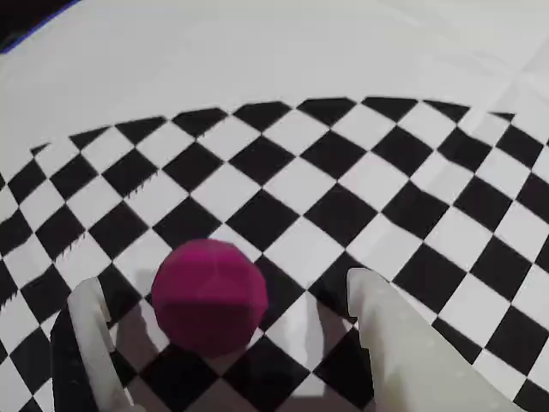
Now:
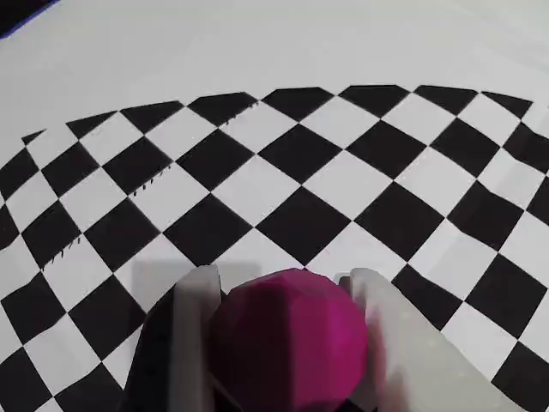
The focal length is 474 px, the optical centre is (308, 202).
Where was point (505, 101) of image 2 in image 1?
[444, 108]
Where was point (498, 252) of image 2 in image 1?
[423, 241]
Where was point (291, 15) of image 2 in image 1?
[259, 33]
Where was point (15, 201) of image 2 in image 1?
[27, 205]
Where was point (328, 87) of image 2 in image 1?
[288, 100]
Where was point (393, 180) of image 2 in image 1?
[336, 181]
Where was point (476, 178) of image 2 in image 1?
[409, 178]
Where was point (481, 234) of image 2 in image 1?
[410, 226]
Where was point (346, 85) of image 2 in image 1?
[303, 99]
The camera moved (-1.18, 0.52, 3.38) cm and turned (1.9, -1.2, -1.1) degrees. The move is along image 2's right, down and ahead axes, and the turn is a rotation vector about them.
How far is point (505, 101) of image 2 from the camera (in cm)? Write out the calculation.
Same point in image 1: (444, 108)
Lens distortion: too large to triangulate
Depth by eye ≈ 16.8 cm
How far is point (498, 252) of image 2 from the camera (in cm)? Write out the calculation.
Same point in image 1: (423, 241)
Lens distortion: too large to triangulate
Depth by eye ≈ 12.8 cm
